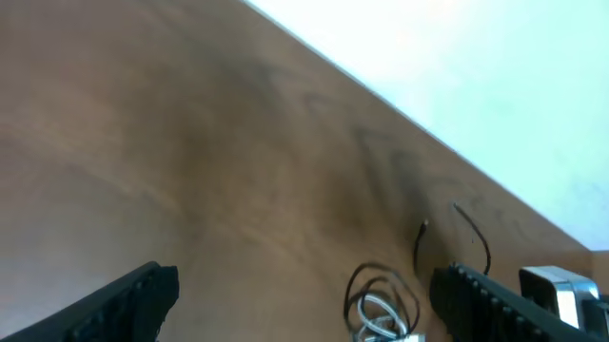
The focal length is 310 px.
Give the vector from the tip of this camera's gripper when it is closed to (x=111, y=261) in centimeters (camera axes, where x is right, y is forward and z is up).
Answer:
(-21.1, 23.8, -6.5)

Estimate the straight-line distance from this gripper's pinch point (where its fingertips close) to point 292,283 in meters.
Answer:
0.357

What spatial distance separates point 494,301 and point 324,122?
1.528 feet

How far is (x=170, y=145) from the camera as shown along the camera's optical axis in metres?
0.392

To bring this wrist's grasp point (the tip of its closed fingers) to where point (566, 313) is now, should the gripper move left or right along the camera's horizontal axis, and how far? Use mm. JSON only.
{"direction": "right", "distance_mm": 153}

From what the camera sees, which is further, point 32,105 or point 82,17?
point 82,17

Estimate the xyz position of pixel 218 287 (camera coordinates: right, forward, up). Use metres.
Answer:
(-0.109, 0.381, -0.144)

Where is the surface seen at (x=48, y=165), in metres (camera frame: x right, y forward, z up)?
(-0.275, 0.325, 0.006)

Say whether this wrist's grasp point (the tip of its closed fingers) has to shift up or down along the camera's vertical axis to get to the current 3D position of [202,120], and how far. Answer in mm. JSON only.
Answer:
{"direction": "up", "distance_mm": 104}

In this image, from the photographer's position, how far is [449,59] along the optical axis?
0.487 meters

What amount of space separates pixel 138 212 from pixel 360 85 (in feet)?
1.411

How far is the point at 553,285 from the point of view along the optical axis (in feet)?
0.617

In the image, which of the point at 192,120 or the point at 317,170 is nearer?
the point at 192,120

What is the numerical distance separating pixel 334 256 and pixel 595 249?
0.916m

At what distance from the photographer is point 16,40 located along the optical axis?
0.337m

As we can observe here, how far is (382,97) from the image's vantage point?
60.5 cm

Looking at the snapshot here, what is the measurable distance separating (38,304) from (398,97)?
1.942 ft

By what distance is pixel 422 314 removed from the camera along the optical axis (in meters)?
0.535

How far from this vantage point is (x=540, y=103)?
510 millimetres

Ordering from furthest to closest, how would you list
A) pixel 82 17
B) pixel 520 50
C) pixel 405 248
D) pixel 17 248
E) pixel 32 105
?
pixel 405 248
pixel 520 50
pixel 82 17
pixel 32 105
pixel 17 248

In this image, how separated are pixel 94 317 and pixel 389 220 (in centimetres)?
52.2

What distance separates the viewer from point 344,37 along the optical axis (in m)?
0.509

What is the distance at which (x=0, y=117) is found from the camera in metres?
0.315

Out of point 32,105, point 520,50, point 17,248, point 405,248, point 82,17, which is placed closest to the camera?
point 17,248

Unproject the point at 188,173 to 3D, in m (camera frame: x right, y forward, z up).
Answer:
(-0.151, 0.395, -0.002)

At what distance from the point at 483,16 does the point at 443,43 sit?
62 mm

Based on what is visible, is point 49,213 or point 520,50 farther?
point 520,50
